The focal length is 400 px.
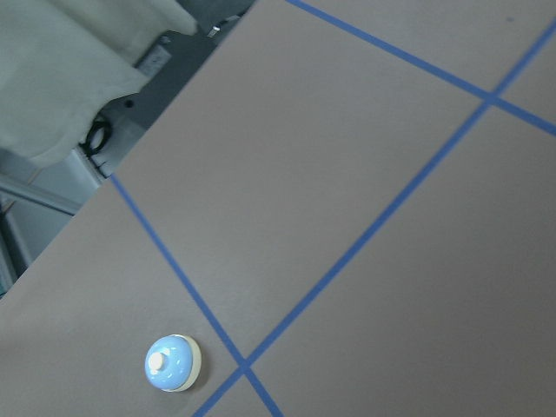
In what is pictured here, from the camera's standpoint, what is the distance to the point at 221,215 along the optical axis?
568mm

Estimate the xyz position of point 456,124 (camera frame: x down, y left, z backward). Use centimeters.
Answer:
(-9.6, -20.1, -45.3)

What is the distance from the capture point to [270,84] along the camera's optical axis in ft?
2.06

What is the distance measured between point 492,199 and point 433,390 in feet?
0.63

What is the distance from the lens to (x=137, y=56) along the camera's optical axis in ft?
3.45

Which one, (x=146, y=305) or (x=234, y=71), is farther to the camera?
(x=234, y=71)

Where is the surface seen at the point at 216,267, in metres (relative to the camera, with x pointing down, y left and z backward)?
(0.075, 0.081, -0.532)

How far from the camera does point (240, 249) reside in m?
0.53

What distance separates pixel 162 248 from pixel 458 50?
475 millimetres

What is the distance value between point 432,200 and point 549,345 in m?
0.17

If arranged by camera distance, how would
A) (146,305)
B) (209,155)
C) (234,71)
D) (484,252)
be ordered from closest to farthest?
(484,252), (146,305), (209,155), (234,71)

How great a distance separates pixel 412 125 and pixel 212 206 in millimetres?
290

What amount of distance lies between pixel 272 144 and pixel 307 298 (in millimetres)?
233

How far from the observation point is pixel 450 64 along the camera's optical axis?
19.32 inches

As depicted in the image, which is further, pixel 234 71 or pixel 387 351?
pixel 234 71

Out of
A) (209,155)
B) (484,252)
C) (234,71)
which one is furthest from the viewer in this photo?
(234,71)

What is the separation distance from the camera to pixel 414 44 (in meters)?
0.53

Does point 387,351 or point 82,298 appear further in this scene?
point 82,298

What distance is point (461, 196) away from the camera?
1.365ft

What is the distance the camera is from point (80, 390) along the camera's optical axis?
0.56 metres

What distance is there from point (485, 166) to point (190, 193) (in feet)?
1.31

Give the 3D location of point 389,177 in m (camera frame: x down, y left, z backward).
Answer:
(-0.038, -0.129, -0.464)

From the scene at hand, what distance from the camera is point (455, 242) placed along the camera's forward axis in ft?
1.31
